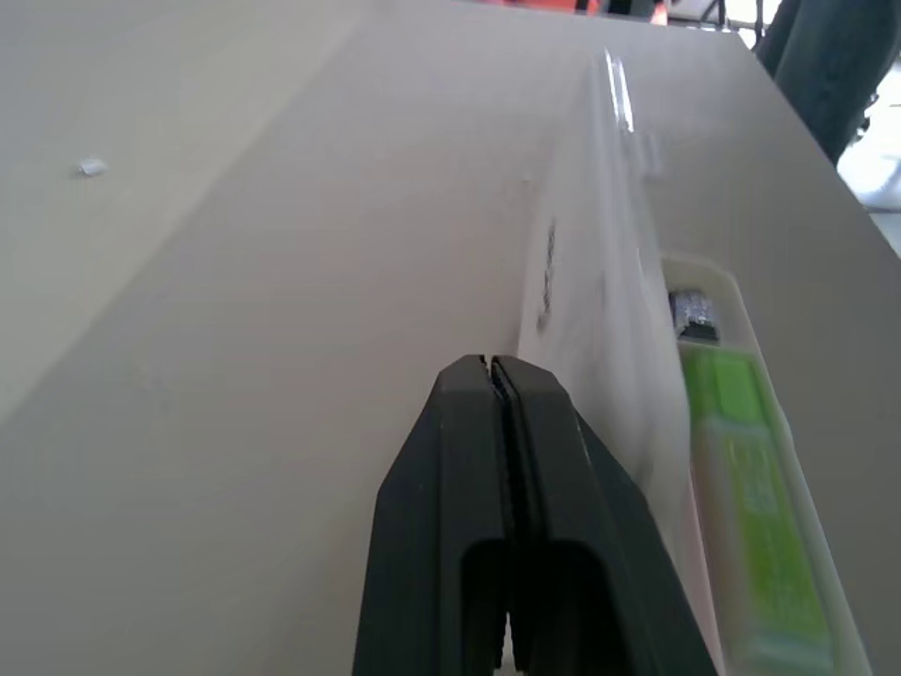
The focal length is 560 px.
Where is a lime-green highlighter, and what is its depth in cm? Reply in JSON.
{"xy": [770, 618], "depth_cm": 13.8}
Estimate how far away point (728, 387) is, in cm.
18.6
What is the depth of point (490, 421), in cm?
7.1
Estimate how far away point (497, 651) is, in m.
0.065
